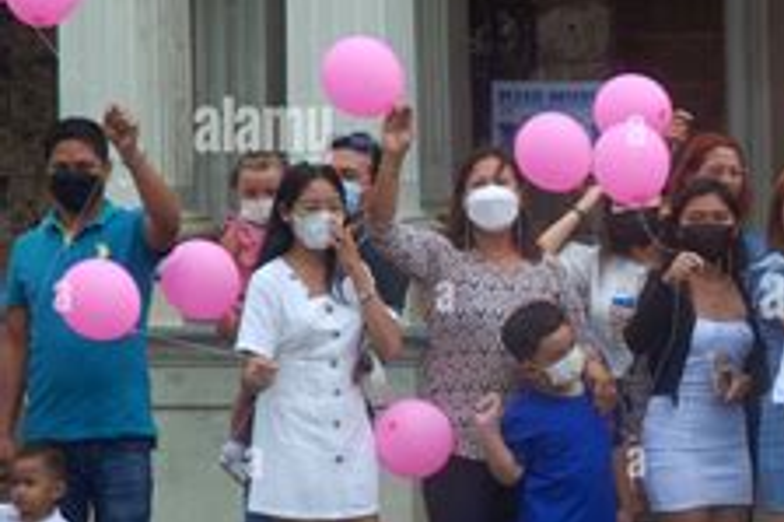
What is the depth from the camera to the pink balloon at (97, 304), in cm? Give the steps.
Opposite edges: (53, 299), (141, 299)
Real size across the view: about 24.7 cm
Size in pixels = 141 - 53 = 88 px
Focal length: about 3930 px
Distance from the camera = focal length * real size / size in pixels = 3930 * 24.7 / 88 = 1103.1 cm
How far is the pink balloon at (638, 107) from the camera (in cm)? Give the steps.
Opposite edges: (592, 104), (673, 104)
Real size across the view: about 24.4 cm
Size in pixels = 673 - 592 = 81 px
Distance from the camera = focal length * real size / size in pixels = 3930 * 24.4 / 81 = 1183.9 cm
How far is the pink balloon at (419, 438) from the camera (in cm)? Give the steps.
Opposite edges: (414, 397), (414, 480)
Real size across the view: about 23.3 cm
Size in pixels = 480 - 397 = 83 px
Distance from the camera = focal length * real size / size in pixels = 3930 * 23.3 / 83 = 1103.2 cm
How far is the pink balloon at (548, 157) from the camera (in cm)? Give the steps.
Opposite edges: (552, 111), (552, 193)
Real size across the view: about 24.0 cm
Size in pixels = 193 - 111 = 82 px
Distance from the camera = focal length * real size / size in pixels = 3930 * 24.0 / 82 = 1150.2 cm
